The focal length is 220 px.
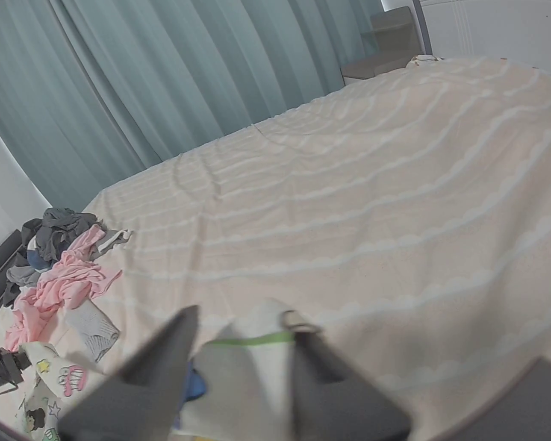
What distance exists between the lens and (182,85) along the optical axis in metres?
1.012

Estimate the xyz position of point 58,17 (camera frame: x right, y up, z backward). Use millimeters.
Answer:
(-1268, 1236, -565)

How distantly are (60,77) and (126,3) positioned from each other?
0.734 meters

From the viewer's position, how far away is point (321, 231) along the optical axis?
0.332m

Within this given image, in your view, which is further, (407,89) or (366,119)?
(366,119)

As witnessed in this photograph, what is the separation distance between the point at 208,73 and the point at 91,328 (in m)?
1.212

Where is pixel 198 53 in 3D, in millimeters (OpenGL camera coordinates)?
(-369, 873, -908)

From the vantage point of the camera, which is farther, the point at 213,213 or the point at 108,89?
the point at 108,89

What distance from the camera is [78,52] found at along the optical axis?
75.1 cm

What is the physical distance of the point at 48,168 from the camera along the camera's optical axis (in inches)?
52.69

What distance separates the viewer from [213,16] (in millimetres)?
793

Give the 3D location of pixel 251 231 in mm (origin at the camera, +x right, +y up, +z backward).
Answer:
(-40, -19, -386)

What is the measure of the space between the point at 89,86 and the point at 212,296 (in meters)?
1.565

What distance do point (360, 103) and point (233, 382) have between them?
24.76 inches

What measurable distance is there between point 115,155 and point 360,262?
5.512 feet

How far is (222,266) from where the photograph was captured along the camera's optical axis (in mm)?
345

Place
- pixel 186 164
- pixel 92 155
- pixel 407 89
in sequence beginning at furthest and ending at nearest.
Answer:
pixel 92 155 > pixel 186 164 > pixel 407 89

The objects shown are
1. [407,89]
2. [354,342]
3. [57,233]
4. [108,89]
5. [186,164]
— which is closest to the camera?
[354,342]

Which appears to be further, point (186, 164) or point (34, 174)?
point (34, 174)

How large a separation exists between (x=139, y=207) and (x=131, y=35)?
1.014 metres

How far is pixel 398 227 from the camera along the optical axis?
0.280m

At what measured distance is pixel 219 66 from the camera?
969mm

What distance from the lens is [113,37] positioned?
765 millimetres
